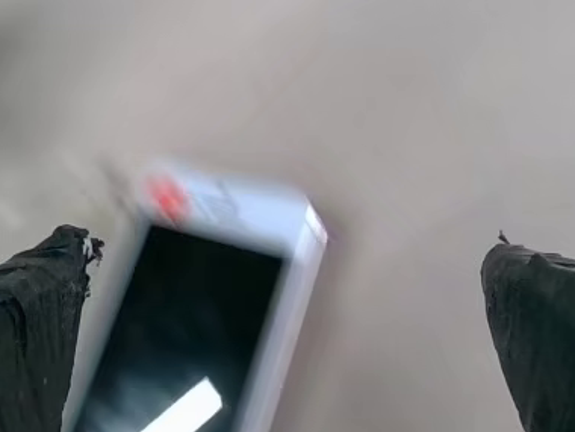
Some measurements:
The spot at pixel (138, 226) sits 6.6 in from the camera.
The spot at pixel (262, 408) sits 5.9 in from the camera.
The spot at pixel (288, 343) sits 6.0 in from the camera.
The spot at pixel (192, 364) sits 6.1 in from the camera.
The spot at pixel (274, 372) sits 5.9 in from the camera.
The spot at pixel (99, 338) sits 6.4 in from the camera.
